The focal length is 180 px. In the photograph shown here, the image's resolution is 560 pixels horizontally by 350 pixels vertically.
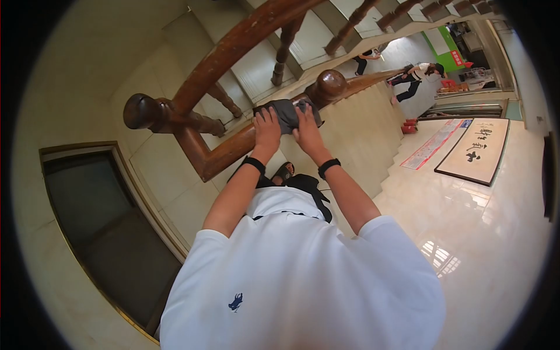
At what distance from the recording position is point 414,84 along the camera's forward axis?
6.718ft

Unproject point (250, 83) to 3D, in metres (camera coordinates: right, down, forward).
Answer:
(-0.186, -0.539, 0.924)

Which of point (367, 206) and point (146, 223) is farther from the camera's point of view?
point (146, 223)

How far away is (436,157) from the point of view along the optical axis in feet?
4.793

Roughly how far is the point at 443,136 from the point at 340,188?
2.391 m

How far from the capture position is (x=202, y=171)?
566 millimetres

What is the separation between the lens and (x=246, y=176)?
40.0cm

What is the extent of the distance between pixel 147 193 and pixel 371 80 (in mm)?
1941

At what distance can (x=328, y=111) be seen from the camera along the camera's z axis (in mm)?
1531

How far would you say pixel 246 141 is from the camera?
0.552m

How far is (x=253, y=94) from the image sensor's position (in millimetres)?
918

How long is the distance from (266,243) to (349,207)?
0.213 meters

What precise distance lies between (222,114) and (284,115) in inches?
27.21

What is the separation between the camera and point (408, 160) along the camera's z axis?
189.2cm

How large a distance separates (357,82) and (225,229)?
0.867 m

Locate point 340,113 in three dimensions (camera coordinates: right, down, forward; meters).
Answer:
(0.562, -0.620, 1.615)

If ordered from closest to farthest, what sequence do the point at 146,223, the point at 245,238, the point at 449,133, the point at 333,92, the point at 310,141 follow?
the point at 245,238
the point at 333,92
the point at 310,141
the point at 146,223
the point at 449,133

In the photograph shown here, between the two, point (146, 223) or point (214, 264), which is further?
point (146, 223)

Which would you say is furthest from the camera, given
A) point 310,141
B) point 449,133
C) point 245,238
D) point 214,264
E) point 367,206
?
point 449,133

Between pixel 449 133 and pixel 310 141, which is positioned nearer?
pixel 310 141

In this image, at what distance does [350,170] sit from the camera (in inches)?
61.30

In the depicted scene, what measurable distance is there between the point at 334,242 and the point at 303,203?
0.178m

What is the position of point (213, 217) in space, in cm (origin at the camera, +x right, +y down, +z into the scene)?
(-13.7, 8.0, 33.1)
